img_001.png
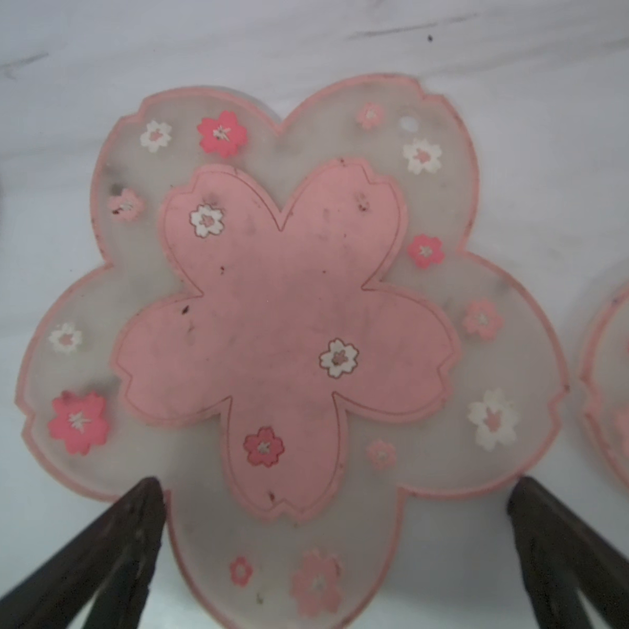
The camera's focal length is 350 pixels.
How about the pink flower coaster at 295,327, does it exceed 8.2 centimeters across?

yes

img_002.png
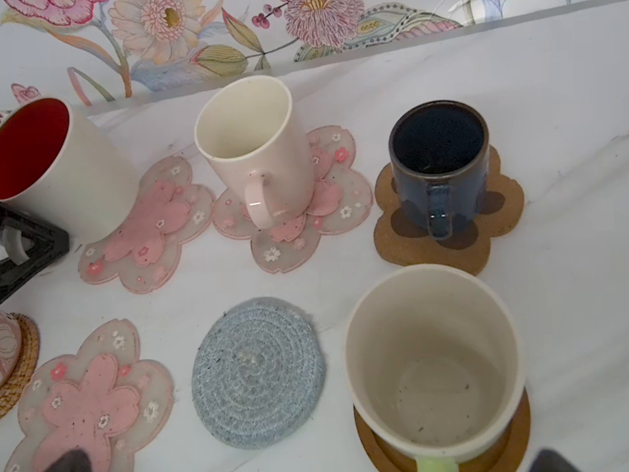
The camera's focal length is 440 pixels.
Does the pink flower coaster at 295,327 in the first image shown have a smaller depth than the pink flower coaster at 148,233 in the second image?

yes

